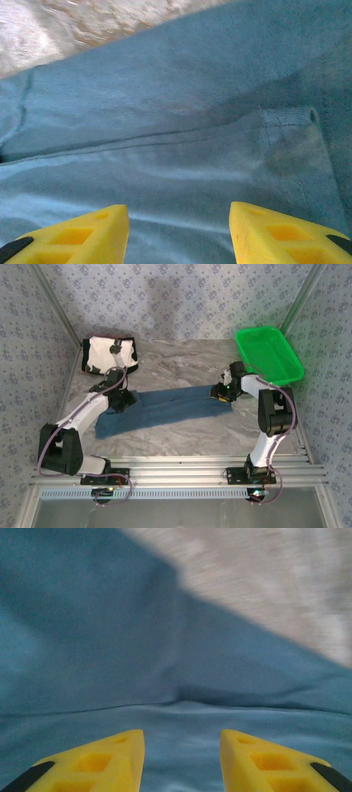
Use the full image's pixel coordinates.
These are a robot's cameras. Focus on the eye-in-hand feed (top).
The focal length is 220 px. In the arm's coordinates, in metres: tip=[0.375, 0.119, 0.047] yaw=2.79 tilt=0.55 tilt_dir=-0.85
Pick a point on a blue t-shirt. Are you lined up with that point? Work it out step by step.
Blue t-shirt: pixel (165, 104)
Spot straight below the gripper: (205, 185)
Offset right in the picture ~ -0.024 m
Offset up in the picture ~ 0.045 m
Picture right, in the arm's axes = (cos(yaw), sin(yaw)) = (cos(2.79), sin(2.79)) = (-0.939, 0.344)
Picture up, in the arm's axes = (-sin(yaw), cos(yaw)) = (-0.344, -0.939)
Move = offset right * picture right + offset up * picture up = -0.024 * (-0.939, 0.344) + 0.045 * (-0.344, -0.939) = (0.007, -0.051) m
Goal = tip + move = (0.375, 0.119) + (0.007, -0.051) = (0.382, 0.068) m
Length of the move = sqrt(0.007**2 + (-0.051)**2) = 0.051 m
Lined up (within 0.02 m)? 0.051 >= 0.02, so no
